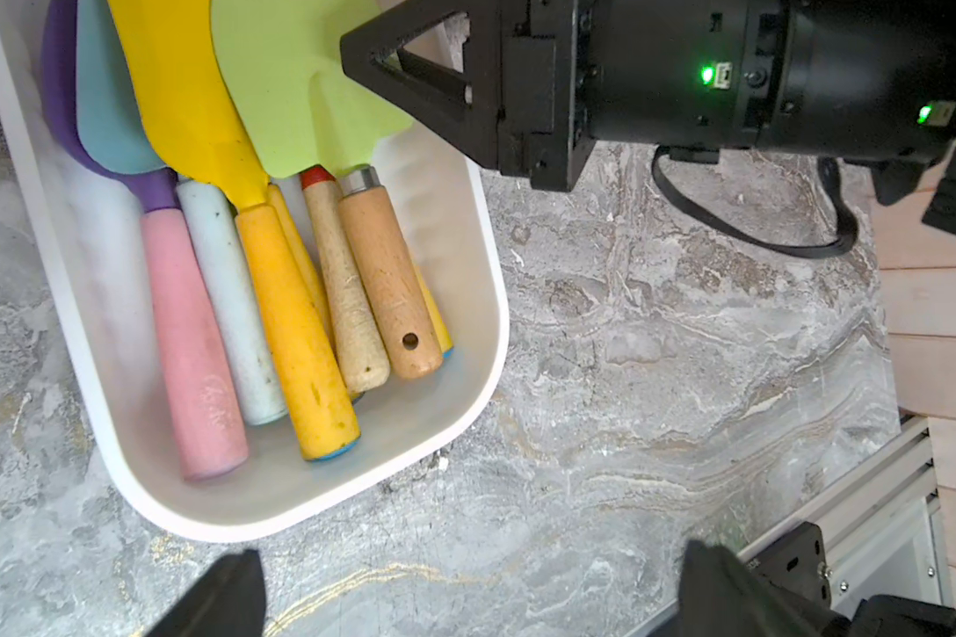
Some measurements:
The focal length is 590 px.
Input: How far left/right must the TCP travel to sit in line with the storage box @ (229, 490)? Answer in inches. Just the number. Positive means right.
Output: -4
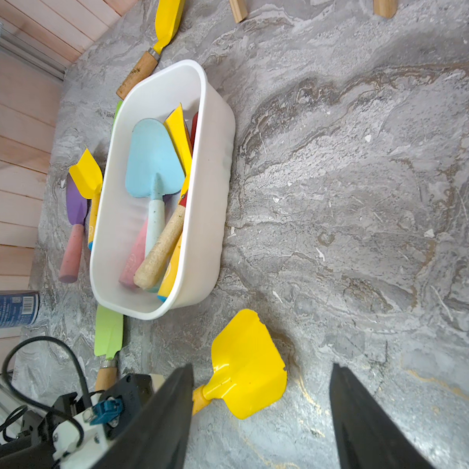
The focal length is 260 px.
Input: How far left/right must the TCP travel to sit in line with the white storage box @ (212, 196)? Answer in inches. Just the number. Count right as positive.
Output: -2
